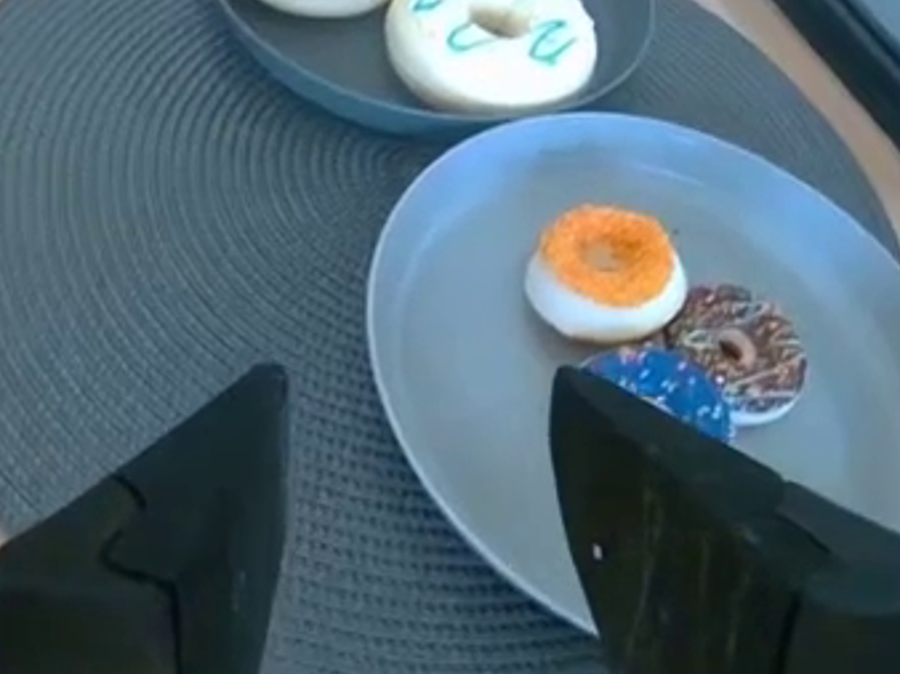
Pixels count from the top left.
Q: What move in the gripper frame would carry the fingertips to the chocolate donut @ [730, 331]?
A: It's 0.113 m to the right, 0.056 m down and 0.154 m forward in the gripper's frame.
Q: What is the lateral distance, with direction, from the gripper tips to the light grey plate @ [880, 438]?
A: I'd say 0.159 m to the right.
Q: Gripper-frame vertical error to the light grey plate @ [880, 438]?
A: It's 0.086 m down.
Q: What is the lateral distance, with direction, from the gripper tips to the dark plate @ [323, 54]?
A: I'd say 0.017 m to the left.
